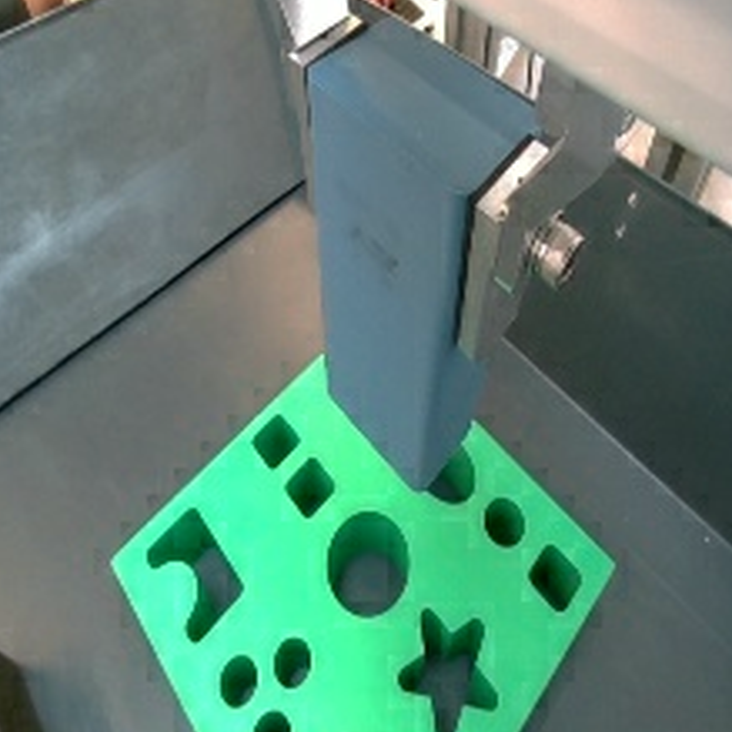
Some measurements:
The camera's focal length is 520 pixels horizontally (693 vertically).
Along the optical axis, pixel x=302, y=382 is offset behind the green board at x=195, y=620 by 2.8 inches.
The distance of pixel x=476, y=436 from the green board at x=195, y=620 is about 8.1 inches.
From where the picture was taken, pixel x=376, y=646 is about 12.0 inches away.
